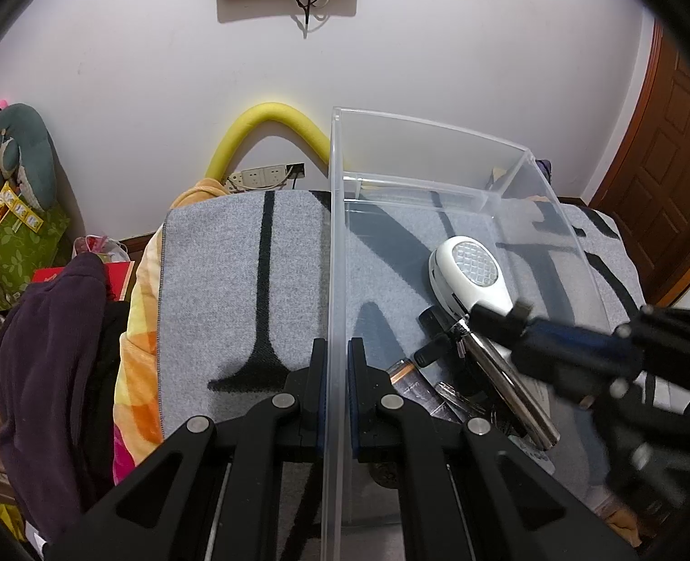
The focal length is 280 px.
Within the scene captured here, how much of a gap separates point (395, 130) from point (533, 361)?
0.161 meters

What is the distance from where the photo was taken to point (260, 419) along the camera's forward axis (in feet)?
0.226

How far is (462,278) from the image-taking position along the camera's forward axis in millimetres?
149

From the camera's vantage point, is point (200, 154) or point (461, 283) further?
point (200, 154)

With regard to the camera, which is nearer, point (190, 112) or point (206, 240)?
point (206, 240)

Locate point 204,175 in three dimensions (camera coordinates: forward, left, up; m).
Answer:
(0.916, 0.535, 0.399)

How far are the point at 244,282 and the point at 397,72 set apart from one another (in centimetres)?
95.8

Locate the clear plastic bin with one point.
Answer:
(336,255)

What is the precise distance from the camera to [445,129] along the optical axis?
0.165 meters

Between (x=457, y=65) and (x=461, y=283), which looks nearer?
(x=461, y=283)

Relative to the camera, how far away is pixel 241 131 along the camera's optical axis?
775 millimetres

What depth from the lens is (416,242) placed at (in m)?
0.202

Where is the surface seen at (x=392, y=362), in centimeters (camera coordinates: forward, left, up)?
(15.7, -2.8, -4.8)

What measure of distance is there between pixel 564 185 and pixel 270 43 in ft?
6.241

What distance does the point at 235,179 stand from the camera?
96.8cm

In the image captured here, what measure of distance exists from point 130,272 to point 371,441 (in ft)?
1.331

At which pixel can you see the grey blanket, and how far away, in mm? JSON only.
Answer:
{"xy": [232, 265], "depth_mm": 173}

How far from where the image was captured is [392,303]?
0.176m

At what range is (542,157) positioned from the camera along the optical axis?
1160 millimetres
